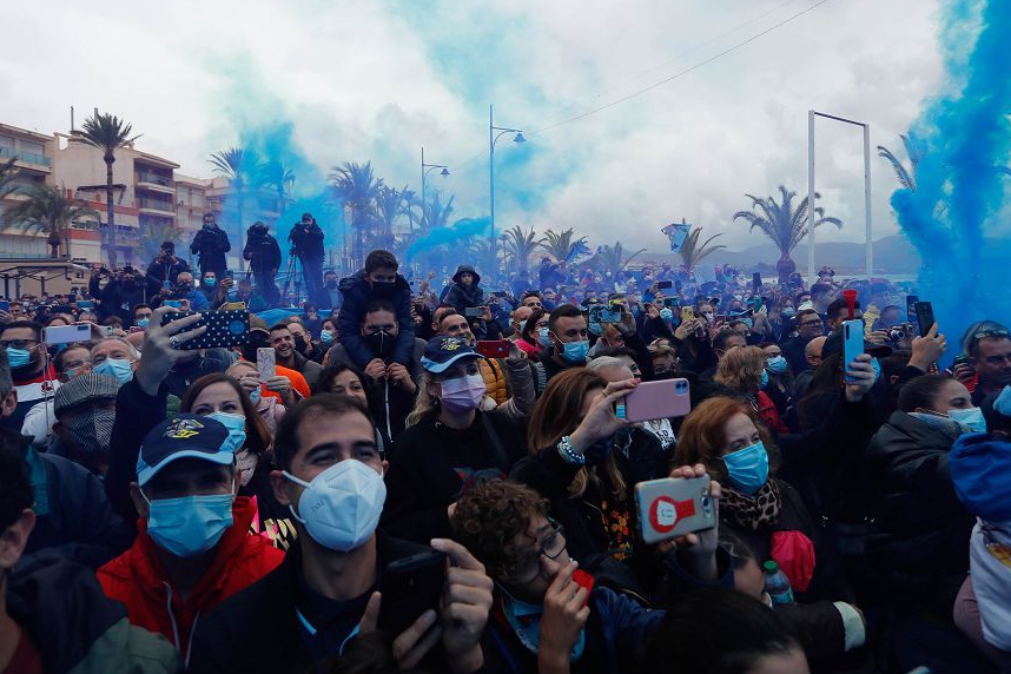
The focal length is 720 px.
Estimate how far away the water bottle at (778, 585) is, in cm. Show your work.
Opposite edges: (765, 561), (786, 604)
Real size ≈ 19.1 cm
Size in the image = √((786 − 765)² + (604 − 561)²) = 48 px
Distance from the camera = focal length × real size ÷ size in the image = 720 × 19.1 ÷ 48 = 286.5 cm
